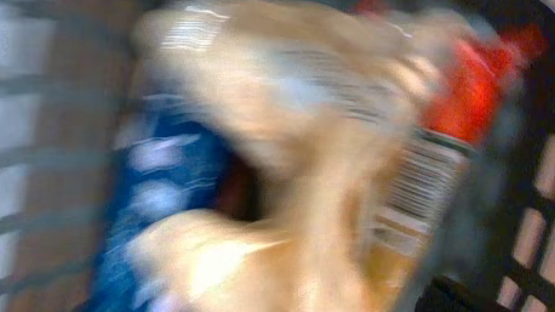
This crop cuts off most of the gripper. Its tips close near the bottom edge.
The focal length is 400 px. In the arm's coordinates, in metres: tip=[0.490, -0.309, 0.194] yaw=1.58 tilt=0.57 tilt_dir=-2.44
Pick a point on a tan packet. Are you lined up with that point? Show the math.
Tan packet: at (319, 186)
Where the gripper would land: (294, 233)
Error right in the picture ≈ 0.010 m
Error up in the picture ≈ 0.021 m
Picture right, in the arm's axes = (cos(yaw), sin(yaw)) = (cos(1.58), sin(1.58)) = (-0.009, 1.000)
Picture up, in the arm's axes = (-sin(yaw), cos(yaw)) = (-1.000, -0.009)
Move = error right · picture right + error up · picture up = 0.010 · (-0.009, 1.000) + 0.021 · (-1.000, -0.009) = (-0.021, 0.010) m
New position = tip + move = (0.490, -0.309) + (-0.021, 0.010) = (0.469, -0.299) m
Length of the move = √((-0.021)² + 0.010²) = 0.023 m
Lined up (within 0.02 m)? 0.023 ≥ 0.02, so no
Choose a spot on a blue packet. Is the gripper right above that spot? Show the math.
Blue packet: at (160, 186)
Where the gripper would land: (294, 233)
Error right in the picture ≈ -0.071 m
Error up in the picture ≈ 0.018 m
Picture right, in the arm's axes = (cos(yaw), sin(yaw)) = (cos(1.58), sin(1.58)) = (-0.009, 1.000)
Picture up, in the arm's axes = (-sin(yaw), cos(yaw)) = (-1.000, -0.009)
Move = error right · picture right + error up · picture up = -0.071 · (-0.009, 1.000) + 0.018 · (-1.000, -0.009) = (-0.017, -0.071) m
New position = tip + move = (0.490, -0.309) + (-0.017, -0.071) = (0.473, -0.380) m
Length of the move = √((-0.017)² + (-0.071)²) = 0.073 m
Lined up (within 0.02 m)? 0.073 ≥ 0.02, so no
